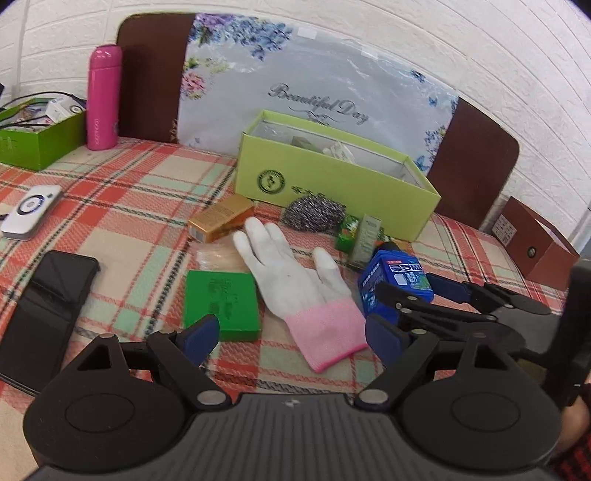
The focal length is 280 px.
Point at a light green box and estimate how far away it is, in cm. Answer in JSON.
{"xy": [332, 189], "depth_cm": 32.6}
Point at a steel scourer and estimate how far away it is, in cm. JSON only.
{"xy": [314, 215], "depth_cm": 31.1}
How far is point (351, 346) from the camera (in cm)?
21.5
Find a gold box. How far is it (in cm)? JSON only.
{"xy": [222, 218], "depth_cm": 27.1}
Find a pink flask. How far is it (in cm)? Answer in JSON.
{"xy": [102, 96], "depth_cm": 31.3}
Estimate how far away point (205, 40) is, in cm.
32.0
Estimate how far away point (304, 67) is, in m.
0.356
